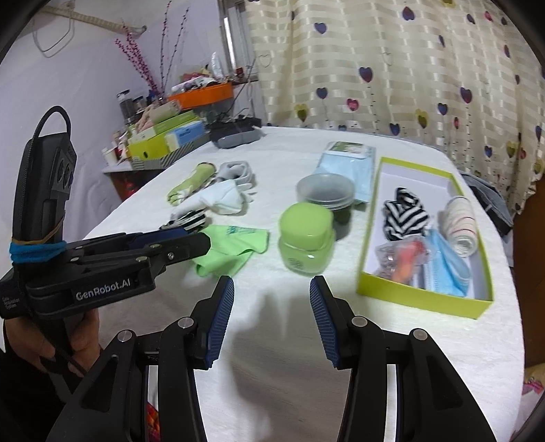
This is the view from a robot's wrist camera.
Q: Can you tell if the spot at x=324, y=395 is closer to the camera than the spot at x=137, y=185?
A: Yes
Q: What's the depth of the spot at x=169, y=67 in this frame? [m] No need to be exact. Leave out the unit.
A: 0.79
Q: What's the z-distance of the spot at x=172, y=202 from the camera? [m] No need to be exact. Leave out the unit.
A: 0.36
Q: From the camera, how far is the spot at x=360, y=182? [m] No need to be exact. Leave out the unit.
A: 0.26
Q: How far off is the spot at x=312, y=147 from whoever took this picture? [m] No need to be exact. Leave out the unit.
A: 0.50
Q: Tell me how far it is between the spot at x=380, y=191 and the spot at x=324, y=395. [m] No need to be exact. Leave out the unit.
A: 0.30
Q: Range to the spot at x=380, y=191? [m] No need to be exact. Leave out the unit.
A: 0.31
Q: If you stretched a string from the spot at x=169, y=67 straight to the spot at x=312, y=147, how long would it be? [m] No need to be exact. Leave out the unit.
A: 0.93
